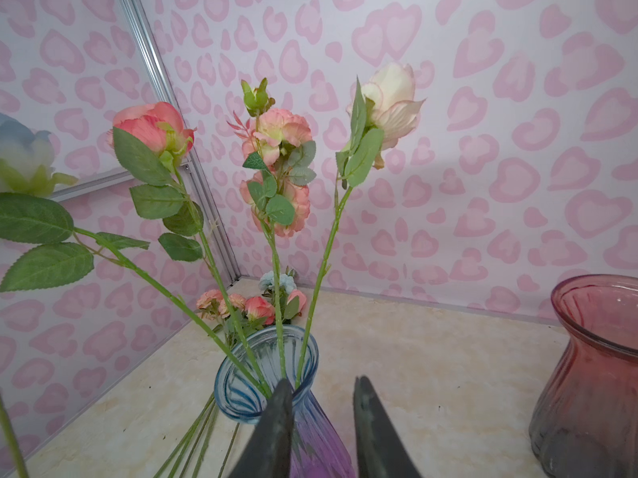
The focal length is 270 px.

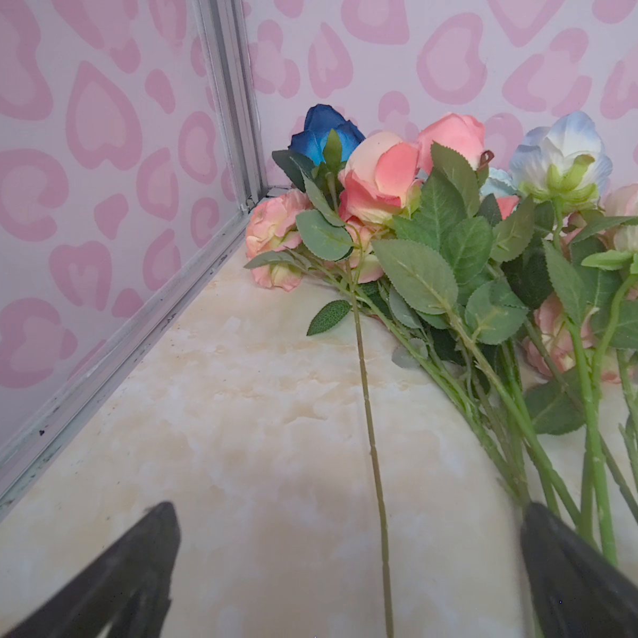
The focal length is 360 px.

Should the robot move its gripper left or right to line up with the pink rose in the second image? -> right
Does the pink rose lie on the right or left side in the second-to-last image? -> left
